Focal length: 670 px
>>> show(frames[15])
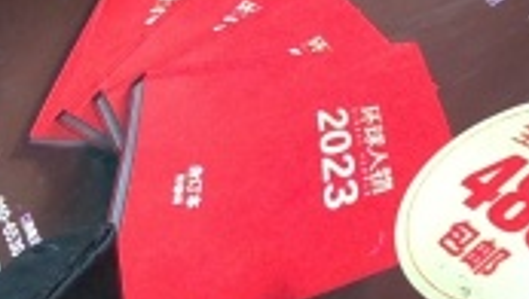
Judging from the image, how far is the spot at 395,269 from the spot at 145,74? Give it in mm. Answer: 90 mm
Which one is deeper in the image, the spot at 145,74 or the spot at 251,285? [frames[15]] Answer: the spot at 145,74
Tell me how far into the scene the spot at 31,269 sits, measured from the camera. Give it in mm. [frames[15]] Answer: 80 mm
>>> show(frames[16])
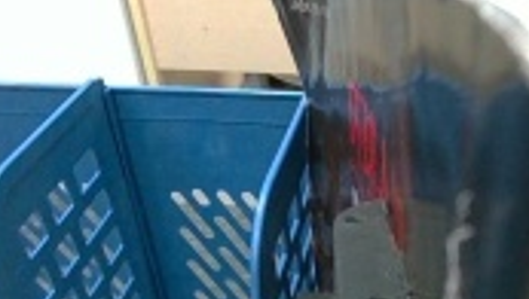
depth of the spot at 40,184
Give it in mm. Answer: 224 mm
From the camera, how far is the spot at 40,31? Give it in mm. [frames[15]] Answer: 193 mm
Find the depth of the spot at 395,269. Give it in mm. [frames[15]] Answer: 91 mm
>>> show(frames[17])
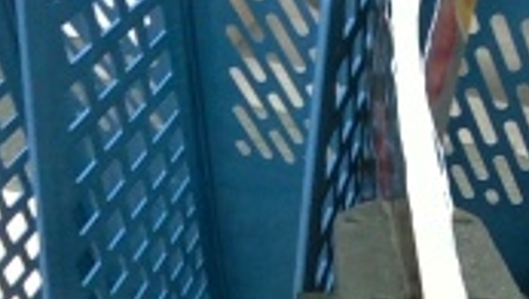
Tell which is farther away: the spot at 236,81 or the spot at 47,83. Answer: the spot at 236,81
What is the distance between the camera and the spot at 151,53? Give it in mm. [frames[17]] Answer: 255 mm
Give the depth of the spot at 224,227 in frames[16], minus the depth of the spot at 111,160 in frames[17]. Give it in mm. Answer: 47 mm
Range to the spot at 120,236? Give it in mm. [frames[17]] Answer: 256 mm
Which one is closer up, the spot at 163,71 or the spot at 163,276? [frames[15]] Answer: the spot at 163,276
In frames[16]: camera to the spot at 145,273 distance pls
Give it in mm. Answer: 298 mm
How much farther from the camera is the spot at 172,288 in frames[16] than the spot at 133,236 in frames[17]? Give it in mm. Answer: 45 mm
